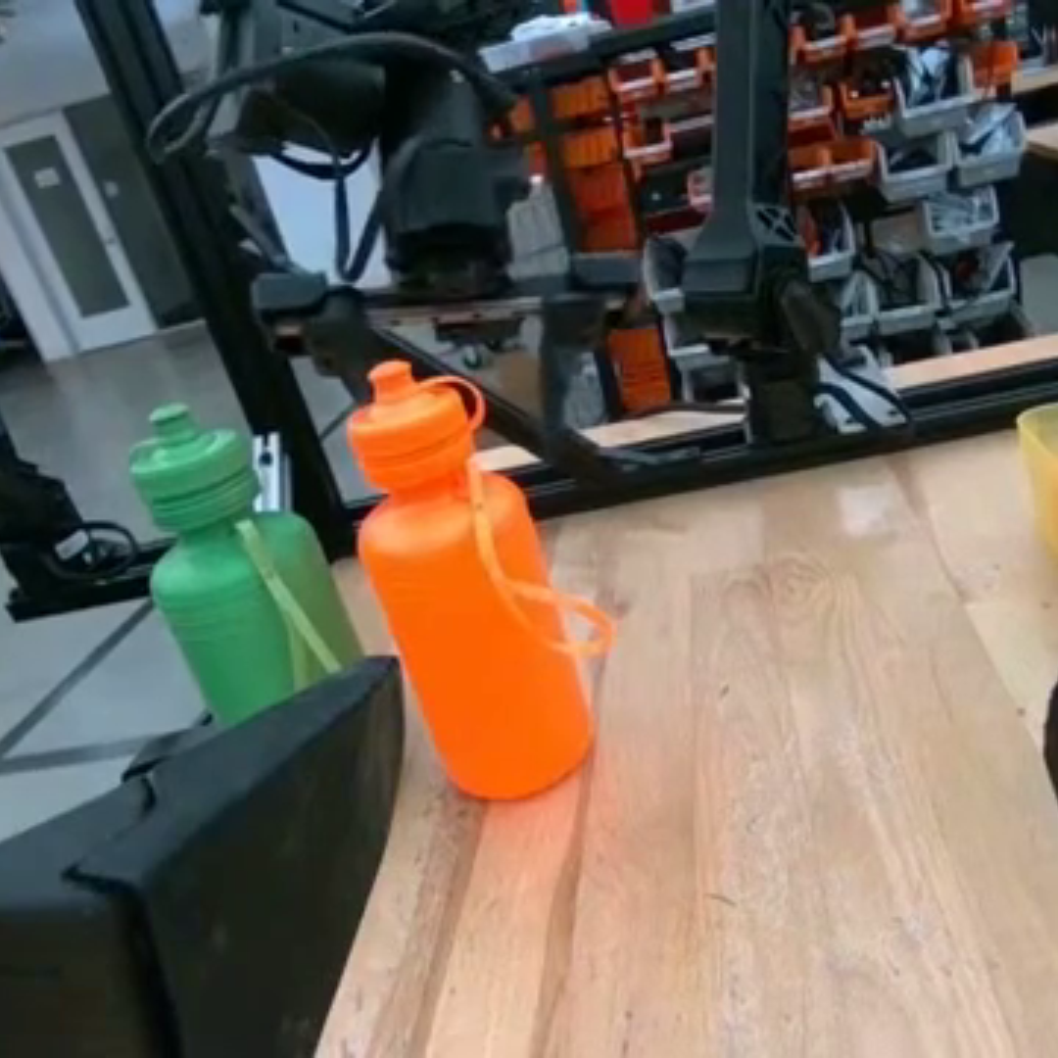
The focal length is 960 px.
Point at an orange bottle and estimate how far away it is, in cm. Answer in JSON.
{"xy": [451, 545], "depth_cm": 36.2}
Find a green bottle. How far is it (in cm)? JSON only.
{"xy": [242, 574], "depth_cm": 39.8}
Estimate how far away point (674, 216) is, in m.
2.252
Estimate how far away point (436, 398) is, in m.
0.359
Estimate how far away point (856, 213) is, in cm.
214.1
